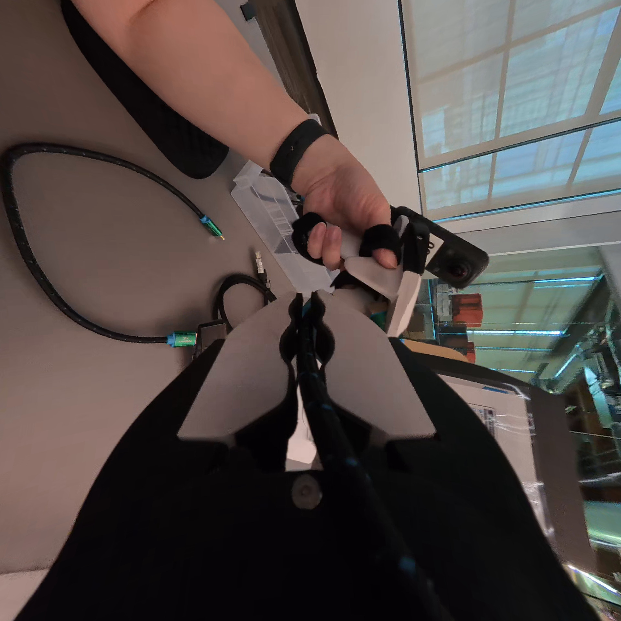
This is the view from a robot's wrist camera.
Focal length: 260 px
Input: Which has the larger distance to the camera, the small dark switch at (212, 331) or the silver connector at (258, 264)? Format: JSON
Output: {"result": "silver connector"}
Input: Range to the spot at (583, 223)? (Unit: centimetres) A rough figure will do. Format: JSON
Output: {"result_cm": 273}
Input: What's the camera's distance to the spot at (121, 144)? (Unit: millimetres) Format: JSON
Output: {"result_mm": 277}
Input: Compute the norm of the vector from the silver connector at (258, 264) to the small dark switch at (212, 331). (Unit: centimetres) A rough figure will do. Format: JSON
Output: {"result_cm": 16}
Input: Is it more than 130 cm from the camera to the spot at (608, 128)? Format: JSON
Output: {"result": true}
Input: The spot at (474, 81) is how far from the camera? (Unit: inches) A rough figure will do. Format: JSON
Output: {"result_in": 85}
